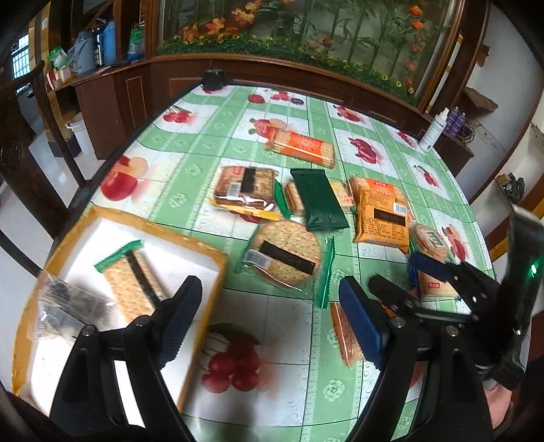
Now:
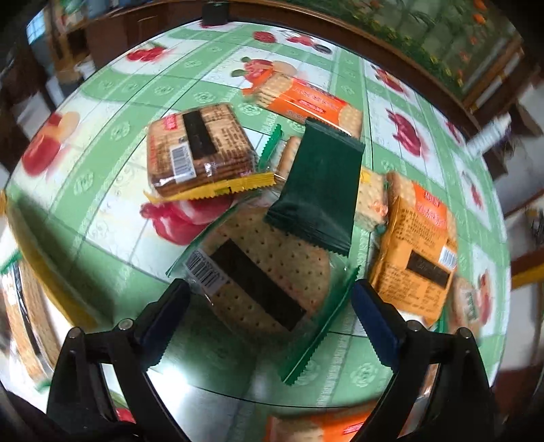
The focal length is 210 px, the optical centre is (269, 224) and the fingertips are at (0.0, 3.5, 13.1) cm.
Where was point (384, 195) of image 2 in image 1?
[346, 190]
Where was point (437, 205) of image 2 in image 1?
[385, 185]
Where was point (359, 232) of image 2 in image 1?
[347, 215]
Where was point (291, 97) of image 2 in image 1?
[293, 144]
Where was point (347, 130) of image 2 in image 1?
[327, 158]
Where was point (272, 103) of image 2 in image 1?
[282, 149]
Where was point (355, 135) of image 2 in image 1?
[332, 160]
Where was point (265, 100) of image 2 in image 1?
[278, 148]
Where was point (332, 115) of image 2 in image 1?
[317, 151]
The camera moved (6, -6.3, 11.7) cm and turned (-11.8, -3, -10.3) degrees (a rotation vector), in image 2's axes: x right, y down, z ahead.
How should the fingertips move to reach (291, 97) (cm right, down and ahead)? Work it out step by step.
In image 1: (293, 144)
Lens distortion: large, but it mostly cancels out here
With the camera's turn undone = (293, 144) rotated by (11.8, 3, 10.3) degrees = (327, 96)
Shift in x = 327 − 291 = 36 px
Pixels from centre = 327 − 269 = 58 px
Depth = (focal length × move right − pixels from centre × move ahead) / shift = (210 × 6 − 58 × 11.7) / 36 = (1260 − 678.6) / 36 = 581.4 / 36 = 16.1 cm
Right of the camera ≈ 2.0 cm
Down from the camera ≈ -11.3 cm
From the fingertips = (right, down, depth) − fingertips = (2.0, -11.3, 16.1) − (0.0, 3.5, 13.1) = (2.0, -14.8, 3.0) cm
Between the fingers? no
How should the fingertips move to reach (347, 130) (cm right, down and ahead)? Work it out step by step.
In image 1: (327, 158)
Lens distortion: too large to triangulate
Depth ≈ 16.2 cm
Right of the camera ≈ 6.9 cm
Down from the camera ≈ -8.2 cm
From the fingertips = (right, down, depth) − fingertips = (6.9, -8.2, 16.2) − (0.0, 3.5, 13.1) = (6.9, -11.7, 3.1) cm
Between the fingers? no
